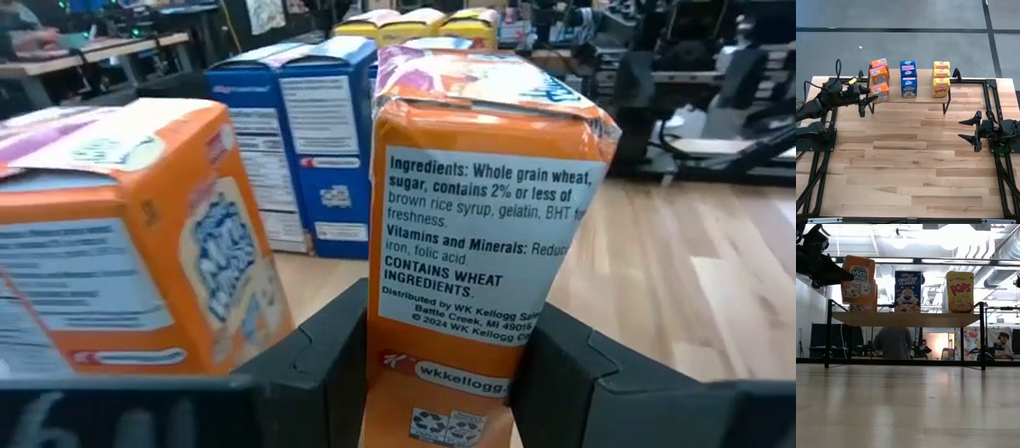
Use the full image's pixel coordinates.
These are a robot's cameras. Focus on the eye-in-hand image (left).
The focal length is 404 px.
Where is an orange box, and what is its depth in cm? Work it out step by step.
Location: (480, 236)
Endpoints: (370, 240), (567, 251)
Size in pixels = sqrt((567 - 370)**2 + (251 - 240)**2) = 197 px
Physical size ~ 3.4 cm
Depth = focal length * physical size / size in pixels = 404 * 3.4 / 197 = 7.0 cm
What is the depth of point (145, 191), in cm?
10.4
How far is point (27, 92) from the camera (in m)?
2.54
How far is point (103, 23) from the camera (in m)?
3.02
